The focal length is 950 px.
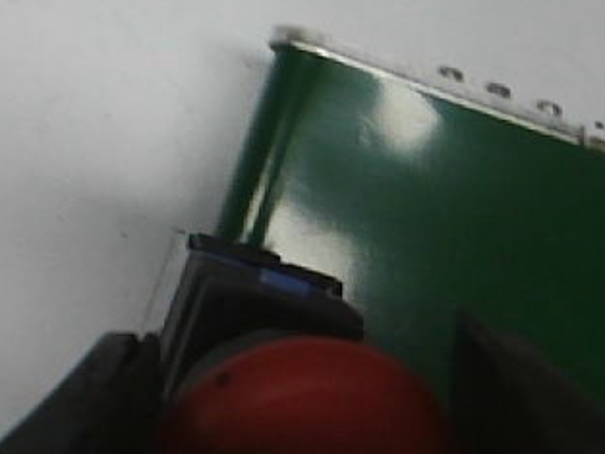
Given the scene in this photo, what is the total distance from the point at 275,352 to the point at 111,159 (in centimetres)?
18.2

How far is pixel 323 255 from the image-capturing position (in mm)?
227

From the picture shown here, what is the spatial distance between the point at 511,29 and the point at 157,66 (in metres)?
0.115

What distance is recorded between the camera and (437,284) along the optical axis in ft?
0.764

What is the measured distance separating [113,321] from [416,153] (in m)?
0.111

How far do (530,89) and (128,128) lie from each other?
13.0cm

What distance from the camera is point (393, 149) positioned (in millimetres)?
229

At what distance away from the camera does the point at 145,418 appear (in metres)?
0.115

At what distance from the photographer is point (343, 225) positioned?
22.7 cm

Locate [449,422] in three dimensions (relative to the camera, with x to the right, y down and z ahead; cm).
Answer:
(1.9, 2.5, 12.5)

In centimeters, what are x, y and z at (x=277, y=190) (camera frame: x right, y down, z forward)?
(-0.6, -0.9, 22.4)

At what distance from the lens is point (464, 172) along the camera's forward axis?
233 millimetres

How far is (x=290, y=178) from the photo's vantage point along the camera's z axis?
22.4 centimetres

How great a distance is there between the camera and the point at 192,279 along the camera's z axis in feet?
0.489

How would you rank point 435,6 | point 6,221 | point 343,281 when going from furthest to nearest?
point 435,6
point 6,221
point 343,281

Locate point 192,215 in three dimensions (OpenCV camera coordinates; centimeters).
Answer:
(-3.4, -0.4, 28.9)

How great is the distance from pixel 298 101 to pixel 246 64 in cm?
7.1

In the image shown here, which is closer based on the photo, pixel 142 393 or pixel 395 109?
pixel 142 393

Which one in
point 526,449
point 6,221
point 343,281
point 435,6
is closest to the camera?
point 526,449

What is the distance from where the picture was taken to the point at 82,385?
0.349 ft

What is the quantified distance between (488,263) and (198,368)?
12.4cm

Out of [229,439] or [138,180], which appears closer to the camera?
[229,439]

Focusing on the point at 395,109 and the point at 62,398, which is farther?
the point at 395,109
